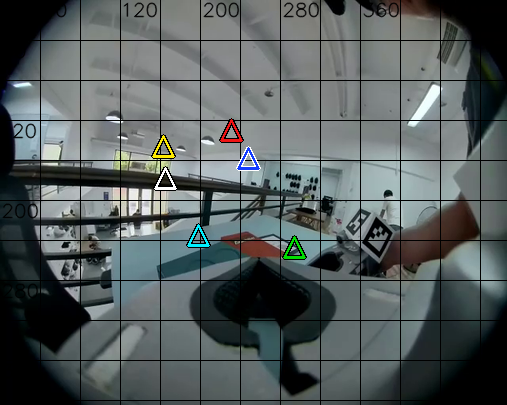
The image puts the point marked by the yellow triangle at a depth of 5.07 metres.
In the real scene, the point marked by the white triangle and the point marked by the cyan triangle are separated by 0.34 metres, point to point.
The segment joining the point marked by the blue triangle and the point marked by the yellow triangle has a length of 4.66 metres.
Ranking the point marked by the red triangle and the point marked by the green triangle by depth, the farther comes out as the point marked by the red triangle.
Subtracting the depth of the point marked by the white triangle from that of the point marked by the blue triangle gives 4.17 metres.
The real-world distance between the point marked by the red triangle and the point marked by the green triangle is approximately 5.84 metres.
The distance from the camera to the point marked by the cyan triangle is 0.56 metres.
